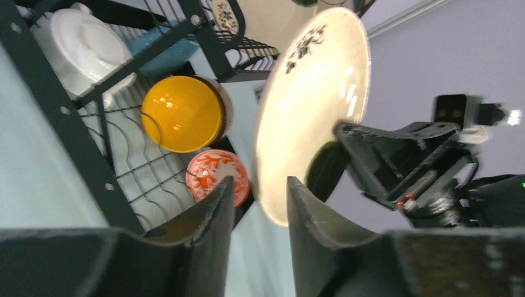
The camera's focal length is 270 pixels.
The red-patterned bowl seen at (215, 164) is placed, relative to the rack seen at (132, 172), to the right in this shot.
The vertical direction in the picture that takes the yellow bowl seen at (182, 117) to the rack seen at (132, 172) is down.
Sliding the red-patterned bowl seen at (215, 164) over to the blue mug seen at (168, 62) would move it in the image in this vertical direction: up.
